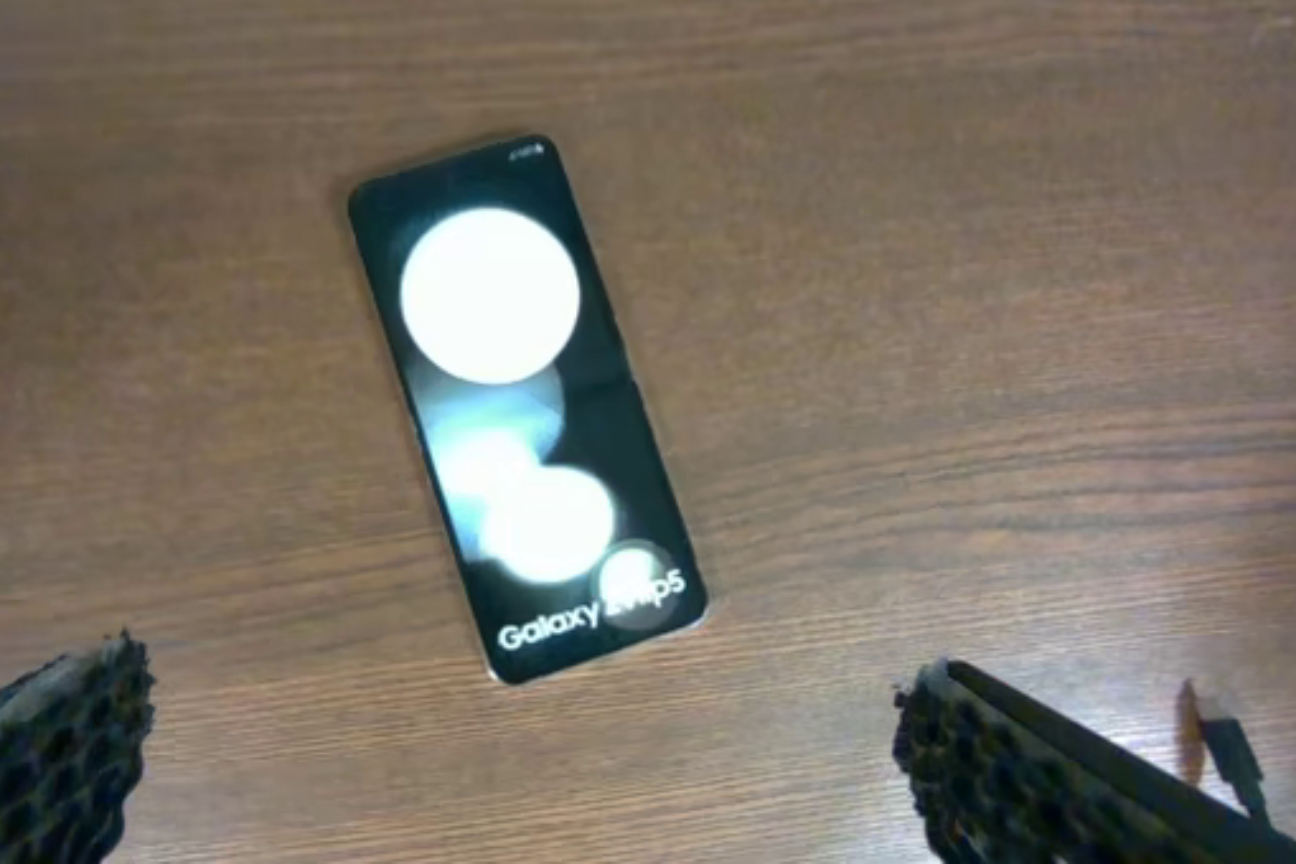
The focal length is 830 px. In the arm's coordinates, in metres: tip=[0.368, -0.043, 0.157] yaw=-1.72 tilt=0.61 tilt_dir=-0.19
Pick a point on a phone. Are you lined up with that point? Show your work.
Phone: at (524, 407)
Going straight down, the gripper lands at: (521, 596)
Gap right in the image ≈ 0.000 m
Gap up in the image ≈ 0.058 m
Image right, in the arm's axes = (cos(yaw), sin(yaw)) = (cos(-1.72), sin(-1.72)) = (-0.149, -0.989)
Image up, in the arm's axes = (-sin(yaw), cos(yaw)) = (0.989, -0.149)
Move = gap right × image right + gap up × image up = 0.000 × (-0.149, -0.989) + 0.058 × (0.989, -0.149) = (0.057, -0.009) m
Target = tip + move = (0.368, -0.043) + (0.057, -0.009) = (0.425, -0.052) m
Length of the move = √(0.057² + (-0.009)²) = 0.058 m
Lined up (within 0.02 m)? 0.058 ≥ 0.02, so no
